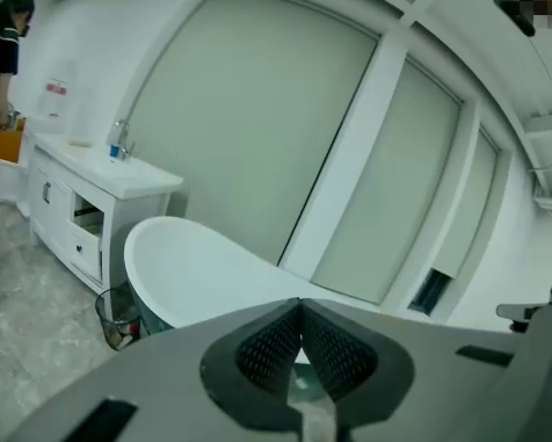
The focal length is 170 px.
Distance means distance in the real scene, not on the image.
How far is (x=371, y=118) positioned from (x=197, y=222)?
143.9 cm

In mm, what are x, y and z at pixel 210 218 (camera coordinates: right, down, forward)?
(-481, -14, 1270)

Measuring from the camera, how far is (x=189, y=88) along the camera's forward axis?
103.9 centimetres

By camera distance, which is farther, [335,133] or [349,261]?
[349,261]

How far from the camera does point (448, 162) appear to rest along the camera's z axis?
1124 millimetres

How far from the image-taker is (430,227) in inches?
47.06

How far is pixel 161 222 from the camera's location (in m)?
0.779

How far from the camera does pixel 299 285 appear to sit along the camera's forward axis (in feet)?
3.738

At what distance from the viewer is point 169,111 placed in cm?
107.8

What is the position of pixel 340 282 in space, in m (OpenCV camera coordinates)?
(0.533, 0.529, 1.384)

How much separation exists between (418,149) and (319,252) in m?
1.209

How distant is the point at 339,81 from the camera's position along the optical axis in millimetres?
1026

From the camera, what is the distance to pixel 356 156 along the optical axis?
1019mm

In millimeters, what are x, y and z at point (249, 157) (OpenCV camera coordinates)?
(-187, -438, 1170)

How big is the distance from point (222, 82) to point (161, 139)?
23.56 inches

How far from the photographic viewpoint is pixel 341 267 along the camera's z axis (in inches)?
53.00

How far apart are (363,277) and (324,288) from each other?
14.28 inches

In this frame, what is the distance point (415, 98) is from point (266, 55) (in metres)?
1.287

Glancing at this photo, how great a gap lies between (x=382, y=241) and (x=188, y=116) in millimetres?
1791

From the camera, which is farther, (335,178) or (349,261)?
(349,261)

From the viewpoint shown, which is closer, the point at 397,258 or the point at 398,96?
the point at 398,96
